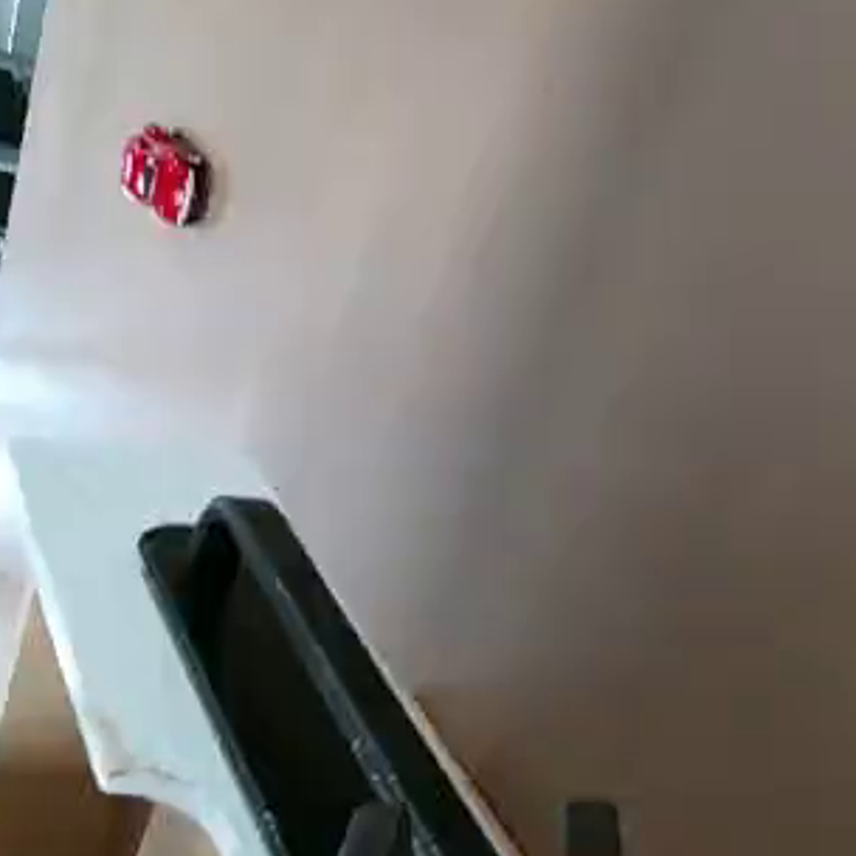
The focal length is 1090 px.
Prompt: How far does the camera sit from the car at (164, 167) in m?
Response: 0.731

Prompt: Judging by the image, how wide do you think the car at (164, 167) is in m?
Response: 0.050

